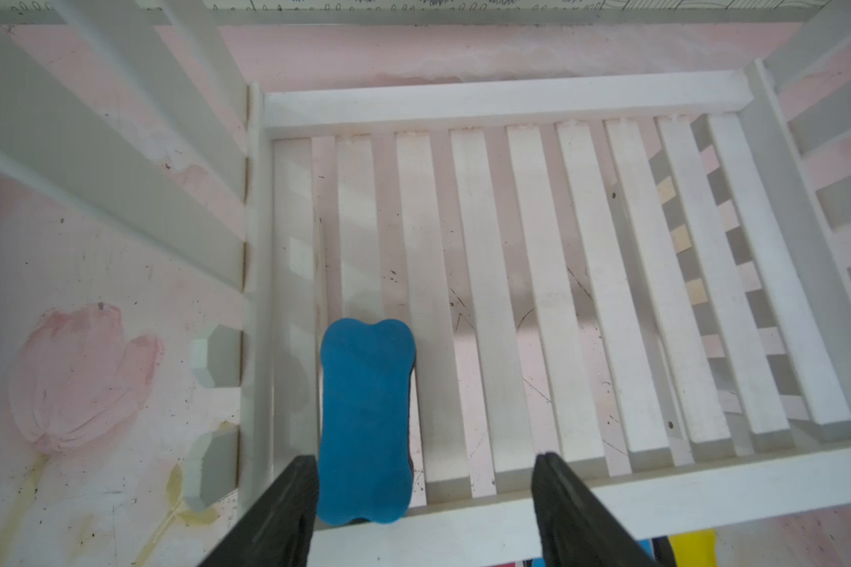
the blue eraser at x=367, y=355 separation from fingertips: 52 millimeters.
